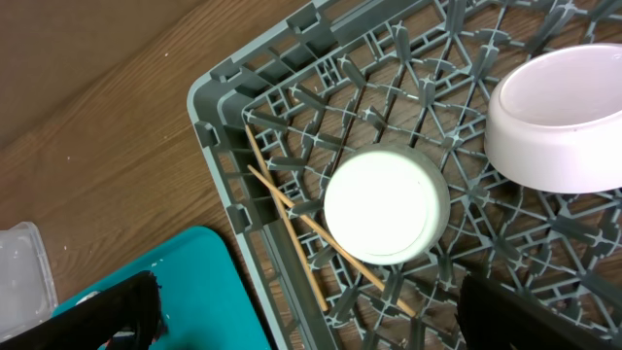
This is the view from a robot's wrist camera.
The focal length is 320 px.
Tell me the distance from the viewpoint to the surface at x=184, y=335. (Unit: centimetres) Its depth is about 46.0 cm.
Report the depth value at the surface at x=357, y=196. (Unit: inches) Roughly 10.5 in from the viewpoint.
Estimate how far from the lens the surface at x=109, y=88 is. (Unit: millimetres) That's 522 mm.
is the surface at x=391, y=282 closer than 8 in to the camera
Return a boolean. False
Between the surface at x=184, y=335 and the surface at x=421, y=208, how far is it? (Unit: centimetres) ~40.2 cm
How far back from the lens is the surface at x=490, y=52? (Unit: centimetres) That's 26.8 cm.
